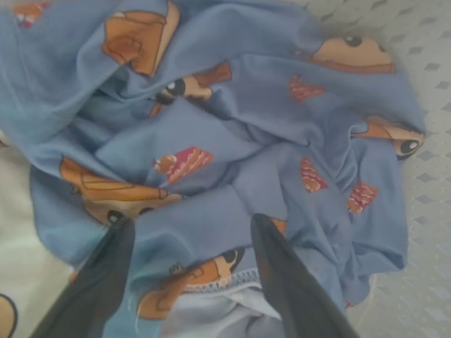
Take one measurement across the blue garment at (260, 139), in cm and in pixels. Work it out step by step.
Real size ≈ 16.9 cm
Opposite edges: (43, 242), (402, 73)
Size in the image = √((402 − 43)² + (242 − 73)²) = 397 px
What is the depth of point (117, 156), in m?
0.106
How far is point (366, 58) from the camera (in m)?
0.125
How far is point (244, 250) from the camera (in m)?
0.113
